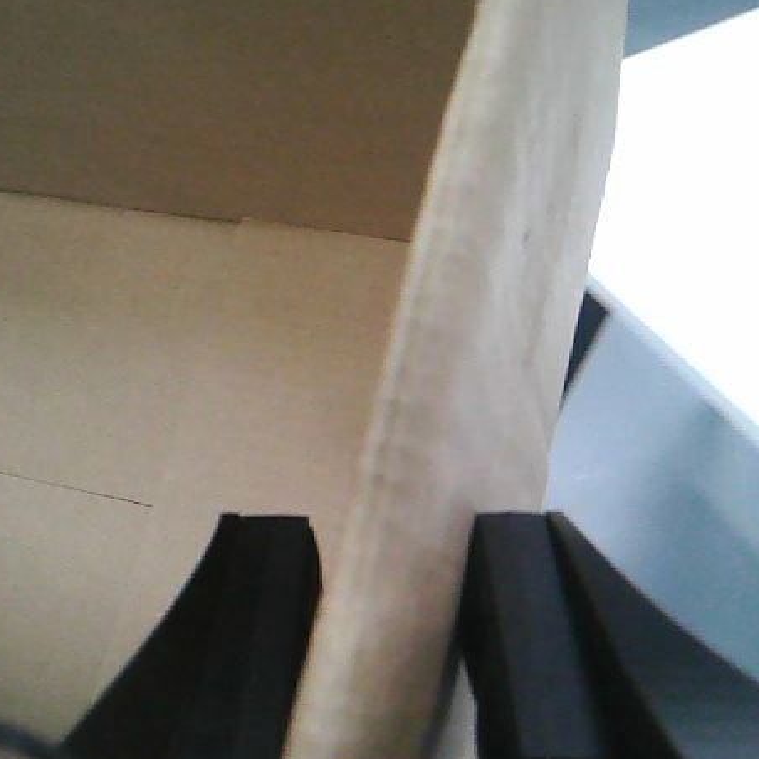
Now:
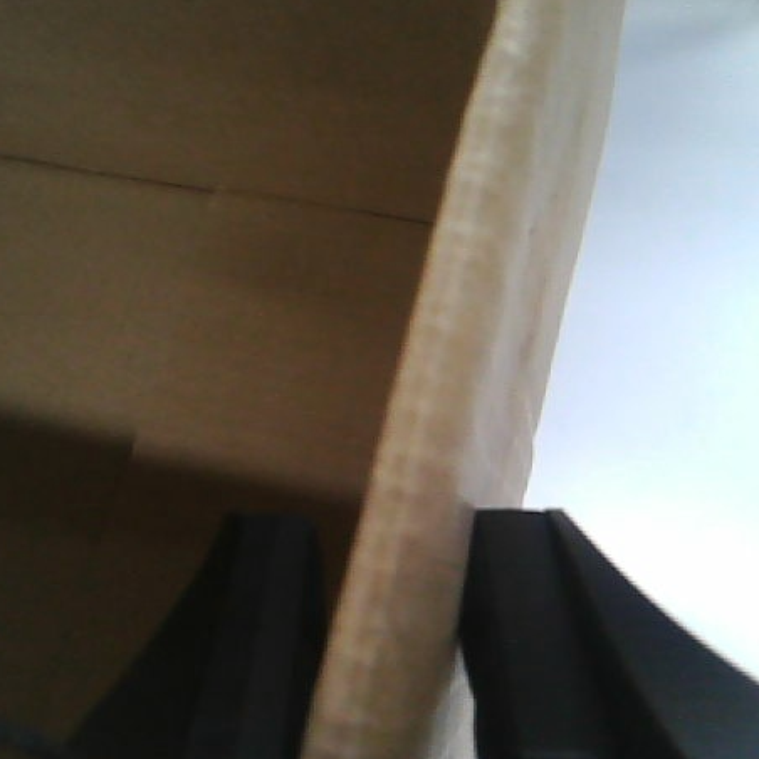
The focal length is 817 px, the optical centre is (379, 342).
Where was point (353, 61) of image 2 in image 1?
[370, 176]
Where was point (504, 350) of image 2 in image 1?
moved
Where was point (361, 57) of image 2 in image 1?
[376, 173]
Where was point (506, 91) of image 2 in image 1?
moved
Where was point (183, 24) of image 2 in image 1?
[238, 151]
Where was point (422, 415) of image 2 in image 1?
moved
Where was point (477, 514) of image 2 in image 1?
on the gripper
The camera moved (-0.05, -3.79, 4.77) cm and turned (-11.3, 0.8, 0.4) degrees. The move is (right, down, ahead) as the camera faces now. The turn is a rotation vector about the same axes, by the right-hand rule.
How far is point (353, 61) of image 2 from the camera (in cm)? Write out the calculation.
Match in image 1: (370, 176)
Lens distortion: small
Corrected for the turn = (370, 176) rotated by (11.3, -0.8, -0.4) degrees = (356, -1)
Shift in y = -1 - 61 = -62 px
Pixels from centre = -1 - 342 = -343 px
Depth = (focal length × move down - pixels from centre × move ahead) / shift = (817 × (-3.79) - (-343) × 4.77) / (-62) = (-3096.43 - (-1636.11)) / (-62) = -1460.32 / (-62) = 23.6 cm
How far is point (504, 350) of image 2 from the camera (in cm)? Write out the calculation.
Match in image 1: it moved, so can't triangulate
Depth ≈ 11.1 cm
